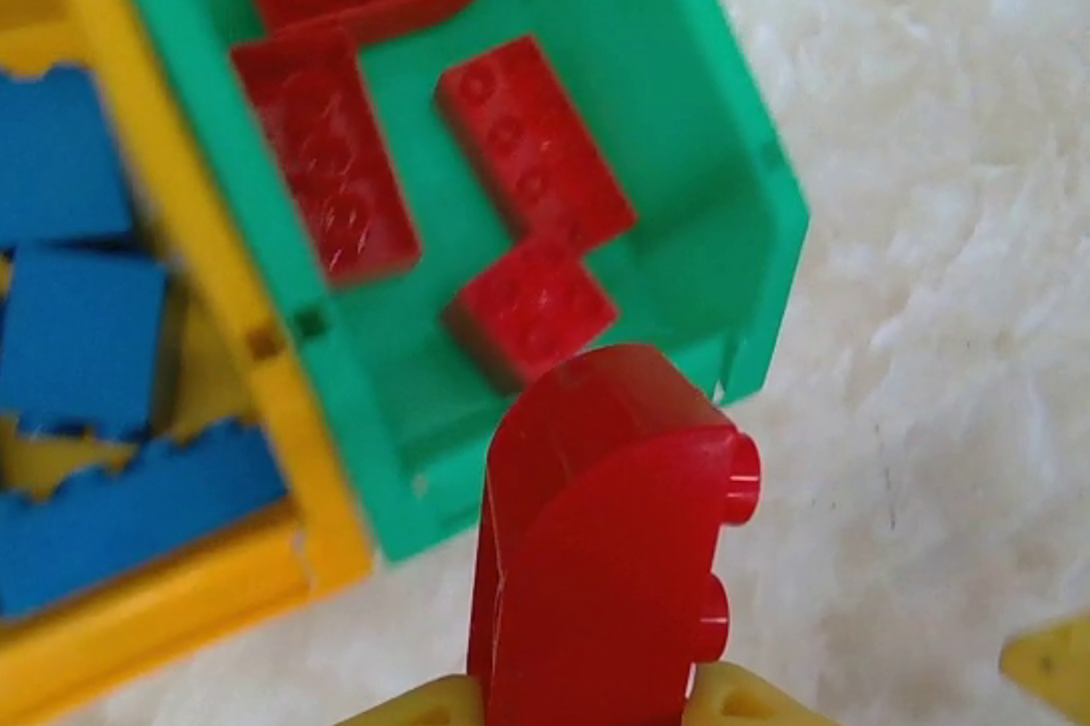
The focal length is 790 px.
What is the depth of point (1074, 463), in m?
0.309
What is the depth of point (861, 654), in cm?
27.8
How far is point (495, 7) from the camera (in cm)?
24.4
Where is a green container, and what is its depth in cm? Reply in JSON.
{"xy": [626, 17], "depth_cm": 20.3}
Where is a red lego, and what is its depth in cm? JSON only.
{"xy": [304, 83], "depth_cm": 20.5}
